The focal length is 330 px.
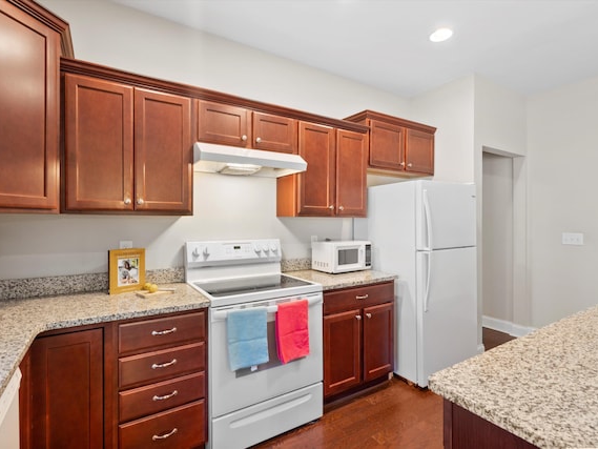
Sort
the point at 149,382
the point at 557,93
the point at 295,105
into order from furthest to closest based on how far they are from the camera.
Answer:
1. the point at 557,93
2. the point at 295,105
3. the point at 149,382

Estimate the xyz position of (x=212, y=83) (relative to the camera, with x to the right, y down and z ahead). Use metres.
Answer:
(-0.68, -1.11, 2.59)

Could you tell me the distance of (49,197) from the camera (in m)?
1.62

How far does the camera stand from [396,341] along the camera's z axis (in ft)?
9.44

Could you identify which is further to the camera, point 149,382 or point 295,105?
point 295,105

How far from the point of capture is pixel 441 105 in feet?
11.7

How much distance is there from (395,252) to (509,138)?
2052mm

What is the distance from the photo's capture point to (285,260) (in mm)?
2918

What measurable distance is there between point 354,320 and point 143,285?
1.53m

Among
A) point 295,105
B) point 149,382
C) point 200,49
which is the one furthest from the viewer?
point 295,105

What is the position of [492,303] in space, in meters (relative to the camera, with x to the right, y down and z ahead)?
(2.44, 1.00, 4.22)

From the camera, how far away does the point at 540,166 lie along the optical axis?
3.79 metres

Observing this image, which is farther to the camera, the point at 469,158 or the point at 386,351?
the point at 469,158

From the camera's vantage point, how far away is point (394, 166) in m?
3.22

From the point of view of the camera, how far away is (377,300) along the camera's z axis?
2.66m

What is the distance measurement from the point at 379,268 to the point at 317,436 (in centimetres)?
146

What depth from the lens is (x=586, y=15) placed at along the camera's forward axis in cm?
239

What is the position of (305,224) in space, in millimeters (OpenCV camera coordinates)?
(57, 1, 3060)

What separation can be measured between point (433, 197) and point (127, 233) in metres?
2.34

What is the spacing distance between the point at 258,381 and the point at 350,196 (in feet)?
5.46

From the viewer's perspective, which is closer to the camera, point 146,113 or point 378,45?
point 146,113

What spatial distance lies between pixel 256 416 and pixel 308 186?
1.66 m

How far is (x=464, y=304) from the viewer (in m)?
2.98
